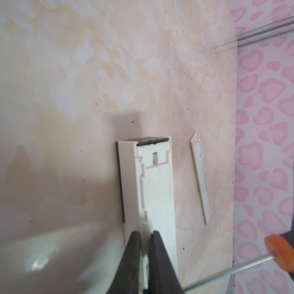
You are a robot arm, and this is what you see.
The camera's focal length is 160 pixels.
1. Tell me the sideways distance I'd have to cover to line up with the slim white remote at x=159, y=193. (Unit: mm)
right: 10
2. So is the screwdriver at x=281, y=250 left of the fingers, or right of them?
right
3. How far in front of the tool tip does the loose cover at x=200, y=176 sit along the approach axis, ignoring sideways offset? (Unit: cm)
13
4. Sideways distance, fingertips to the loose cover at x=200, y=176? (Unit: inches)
right: 3
